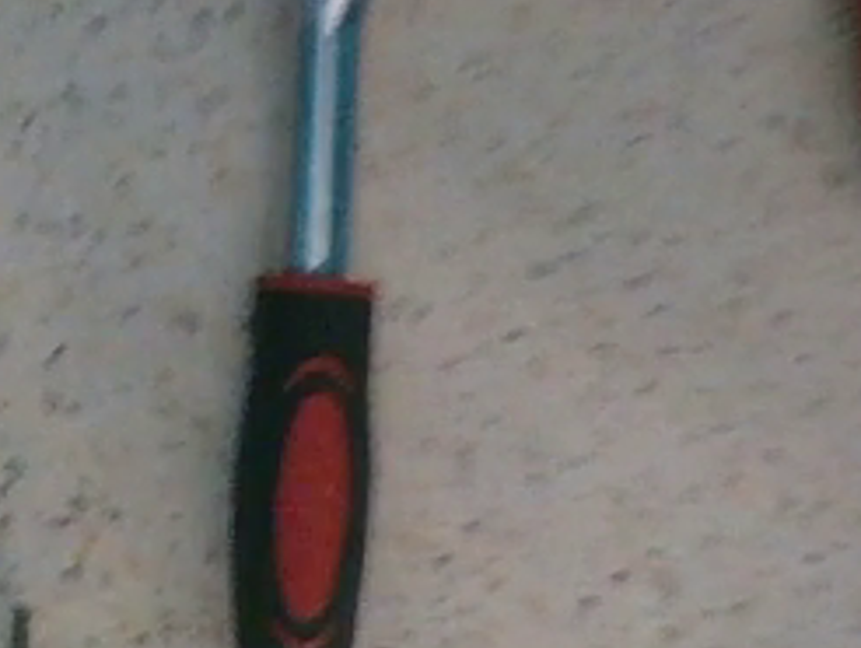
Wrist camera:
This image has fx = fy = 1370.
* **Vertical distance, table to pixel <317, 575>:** 0.7 inches
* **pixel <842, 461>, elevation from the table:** 0.0 inches
